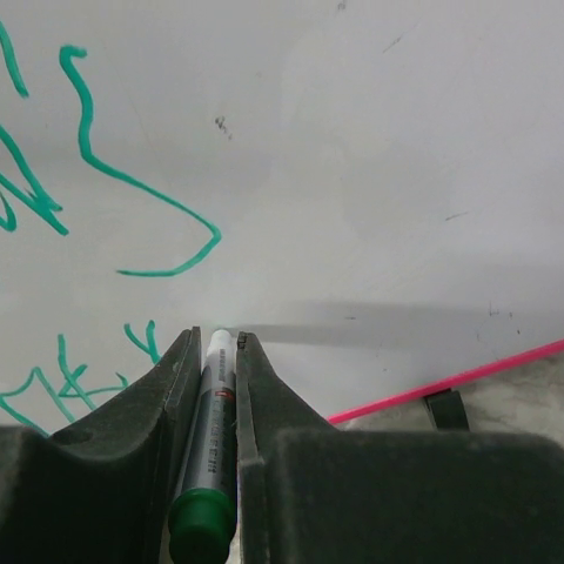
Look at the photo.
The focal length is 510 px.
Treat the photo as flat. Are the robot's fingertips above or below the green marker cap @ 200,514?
The robot's fingertips appear above the green marker cap @ 200,514 in the photo.

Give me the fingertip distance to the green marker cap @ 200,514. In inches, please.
The gap between the jaw tips and the green marker cap @ 200,514 is about 2.9 in.

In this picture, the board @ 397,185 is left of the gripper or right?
To reach the board @ 397,185, the hand has to go right.

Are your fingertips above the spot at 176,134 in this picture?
No.

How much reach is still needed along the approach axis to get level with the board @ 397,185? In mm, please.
In the gripper's forward direction, the gap from the tips to the board @ 397,185 measures 46 mm.

